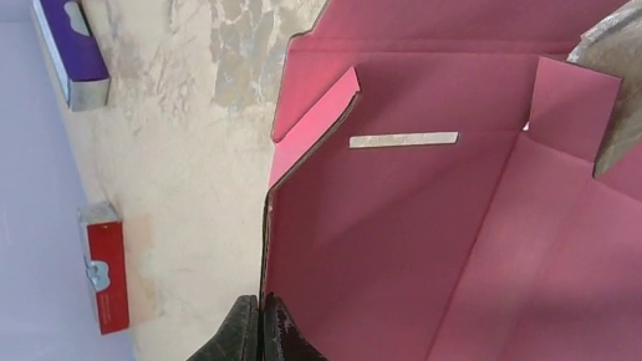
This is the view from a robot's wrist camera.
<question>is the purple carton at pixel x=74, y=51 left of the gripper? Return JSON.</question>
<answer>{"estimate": true}</answer>
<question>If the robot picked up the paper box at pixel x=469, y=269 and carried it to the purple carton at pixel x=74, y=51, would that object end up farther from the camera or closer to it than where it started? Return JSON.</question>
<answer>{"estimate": "farther"}</answer>
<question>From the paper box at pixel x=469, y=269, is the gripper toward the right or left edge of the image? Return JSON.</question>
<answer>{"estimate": "left"}</answer>
